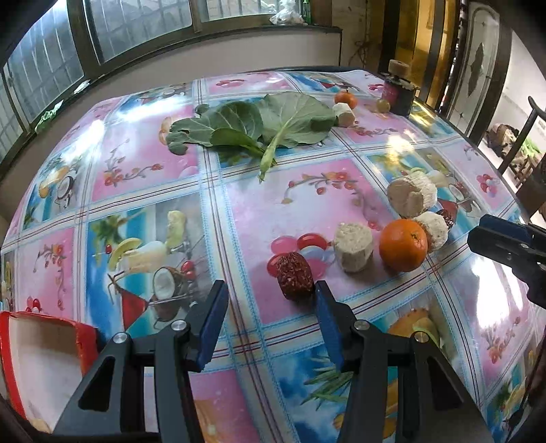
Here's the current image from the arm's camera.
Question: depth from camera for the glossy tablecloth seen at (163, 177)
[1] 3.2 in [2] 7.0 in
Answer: [2] 7.0 in

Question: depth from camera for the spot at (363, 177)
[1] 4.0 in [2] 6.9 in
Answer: [2] 6.9 in

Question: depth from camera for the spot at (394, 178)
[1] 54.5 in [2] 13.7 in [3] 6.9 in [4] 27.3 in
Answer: [3] 6.9 in

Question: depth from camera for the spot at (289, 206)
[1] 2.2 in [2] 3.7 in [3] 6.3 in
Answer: [3] 6.3 in

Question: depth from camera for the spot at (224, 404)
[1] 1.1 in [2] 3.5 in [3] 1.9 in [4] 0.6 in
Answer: [2] 3.5 in

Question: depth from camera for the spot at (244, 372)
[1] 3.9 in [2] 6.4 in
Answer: [1] 3.9 in

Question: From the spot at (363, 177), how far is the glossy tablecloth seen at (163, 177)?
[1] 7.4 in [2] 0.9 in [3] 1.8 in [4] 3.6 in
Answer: [1] 7.4 in

